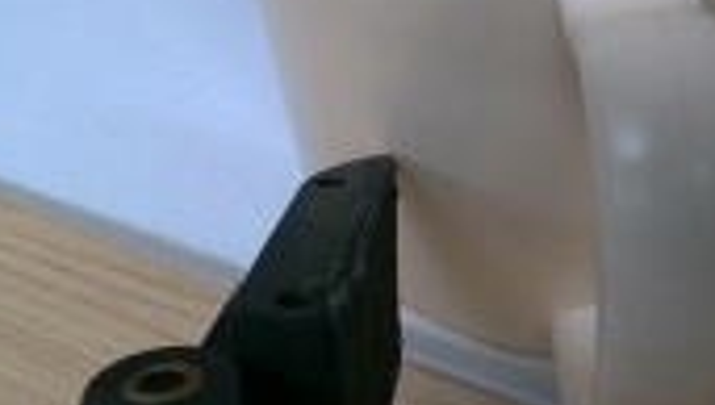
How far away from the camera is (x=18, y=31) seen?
0.650ft

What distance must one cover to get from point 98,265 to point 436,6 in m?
0.106

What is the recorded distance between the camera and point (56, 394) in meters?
0.165

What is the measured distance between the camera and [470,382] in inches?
5.98

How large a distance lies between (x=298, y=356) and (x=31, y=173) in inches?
4.59

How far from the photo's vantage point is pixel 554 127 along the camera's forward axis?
91mm

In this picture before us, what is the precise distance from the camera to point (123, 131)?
0.177 metres

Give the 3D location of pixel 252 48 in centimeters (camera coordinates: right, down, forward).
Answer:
(-2.0, -3.1, 18.5)

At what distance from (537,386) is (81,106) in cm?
10.1

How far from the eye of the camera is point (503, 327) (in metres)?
0.131

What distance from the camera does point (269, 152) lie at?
0.168 metres

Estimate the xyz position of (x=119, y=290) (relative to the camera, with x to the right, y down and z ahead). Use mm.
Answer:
(-43, 16, 176)

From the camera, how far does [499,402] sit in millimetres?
149

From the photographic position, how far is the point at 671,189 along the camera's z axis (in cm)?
6.6

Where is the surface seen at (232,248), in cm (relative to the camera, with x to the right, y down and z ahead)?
(-2.0, 0.8, 15.8)
